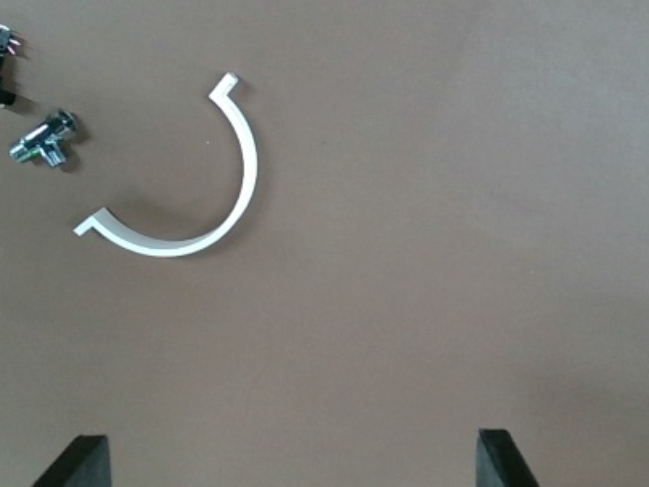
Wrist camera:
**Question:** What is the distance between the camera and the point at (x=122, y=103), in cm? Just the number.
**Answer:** 53.3

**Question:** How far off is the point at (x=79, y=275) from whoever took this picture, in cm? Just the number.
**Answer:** 57.6

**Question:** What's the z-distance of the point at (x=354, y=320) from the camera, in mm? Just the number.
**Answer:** 574

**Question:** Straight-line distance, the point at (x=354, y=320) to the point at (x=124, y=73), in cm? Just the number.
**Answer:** 29.6

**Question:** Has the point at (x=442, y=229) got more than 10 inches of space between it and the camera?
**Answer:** Yes.

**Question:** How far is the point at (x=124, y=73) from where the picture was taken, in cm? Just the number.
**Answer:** 52.5

